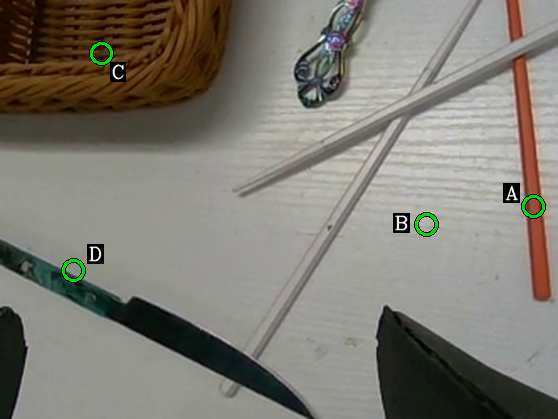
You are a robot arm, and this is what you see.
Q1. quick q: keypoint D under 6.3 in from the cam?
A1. no

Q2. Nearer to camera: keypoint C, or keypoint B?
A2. keypoint B

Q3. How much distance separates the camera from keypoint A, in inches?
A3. 11.6 in

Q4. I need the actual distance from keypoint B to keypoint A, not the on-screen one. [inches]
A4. 1.8 in

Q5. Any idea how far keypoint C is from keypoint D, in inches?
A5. 4.7 in

